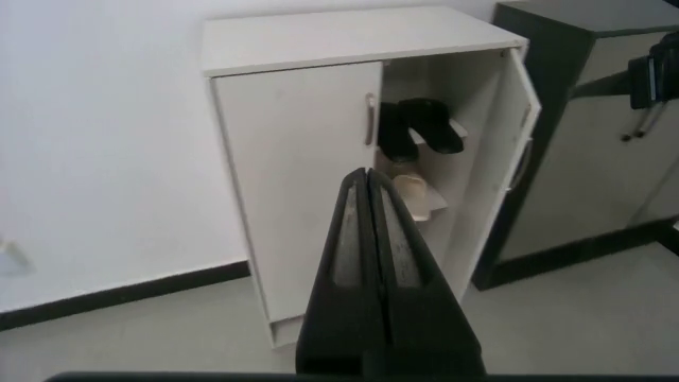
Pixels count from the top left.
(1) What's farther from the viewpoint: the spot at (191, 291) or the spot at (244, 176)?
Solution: Of the two, the spot at (191, 291) and the spot at (244, 176), the farther is the spot at (191, 291).
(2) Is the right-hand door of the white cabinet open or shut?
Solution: It's open
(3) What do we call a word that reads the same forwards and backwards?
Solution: A word that reads the same both ways is called a palindrome.
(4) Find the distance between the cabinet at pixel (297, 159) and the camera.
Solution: The camera's distance to the cabinet at pixel (297, 159) comes out to 50.3 cm.
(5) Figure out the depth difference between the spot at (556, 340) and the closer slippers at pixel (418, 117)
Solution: The distance from the camera to the spot at (556, 340) exceeds that to the slippers at pixel (418, 117) by 21.3 cm.
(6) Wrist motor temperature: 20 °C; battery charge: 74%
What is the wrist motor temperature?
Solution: 20 °C
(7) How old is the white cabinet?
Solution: I can't tell the cabinet's age from a photo.
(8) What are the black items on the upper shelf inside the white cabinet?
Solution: A pair of slippers or shoes
